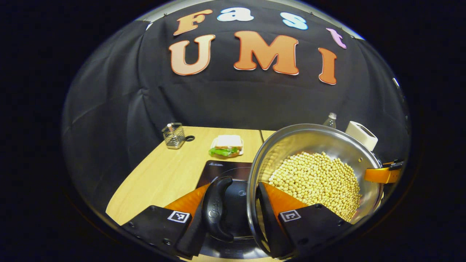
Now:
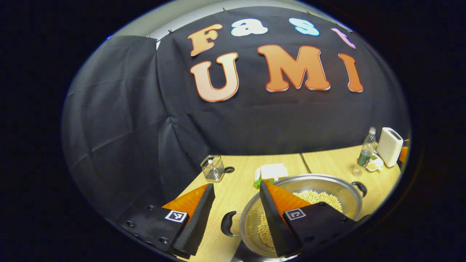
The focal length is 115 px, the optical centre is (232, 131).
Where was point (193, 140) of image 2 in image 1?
[160, 113]
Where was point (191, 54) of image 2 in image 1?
[174, 33]
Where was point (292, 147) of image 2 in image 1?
[253, 124]
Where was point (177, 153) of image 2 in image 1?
[143, 125]
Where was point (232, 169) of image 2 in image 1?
[193, 138]
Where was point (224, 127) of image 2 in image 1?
[190, 99]
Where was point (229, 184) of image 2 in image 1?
[187, 151]
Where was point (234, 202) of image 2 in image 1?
[189, 167]
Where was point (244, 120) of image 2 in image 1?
[209, 93]
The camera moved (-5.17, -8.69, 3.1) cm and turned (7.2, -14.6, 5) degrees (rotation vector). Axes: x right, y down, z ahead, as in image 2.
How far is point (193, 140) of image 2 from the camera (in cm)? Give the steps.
In image 1: (160, 113)
Lens distortion: too large to triangulate
Depth by eye ≈ 75.4 cm
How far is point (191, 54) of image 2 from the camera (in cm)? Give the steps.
In image 1: (174, 33)
Lens distortion: too large to triangulate
Depth by eye ≈ 54.4 cm
